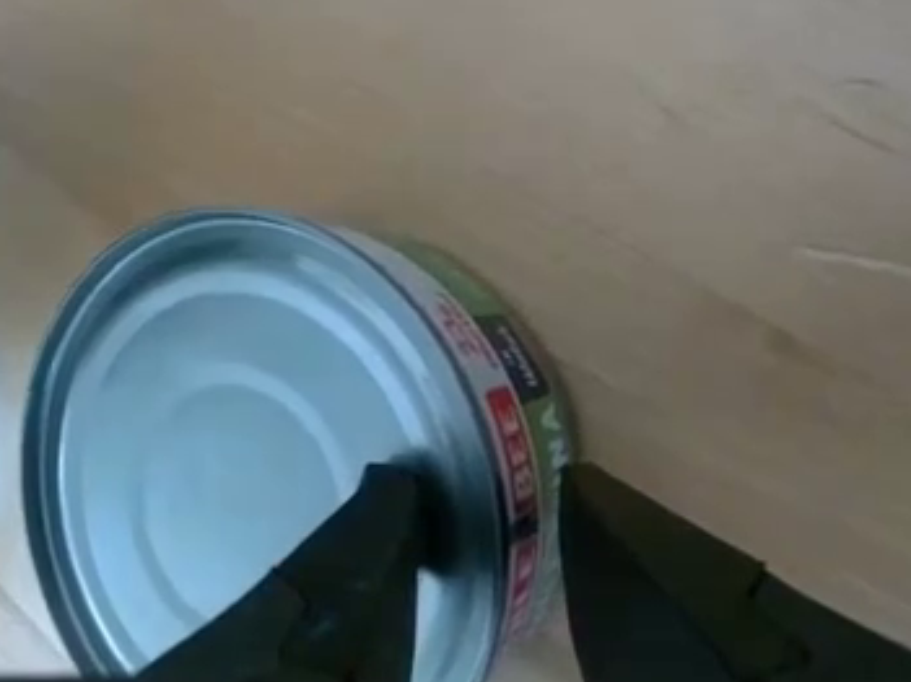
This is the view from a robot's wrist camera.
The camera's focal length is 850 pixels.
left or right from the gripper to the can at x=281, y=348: left
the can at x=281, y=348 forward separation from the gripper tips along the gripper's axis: 1.4cm
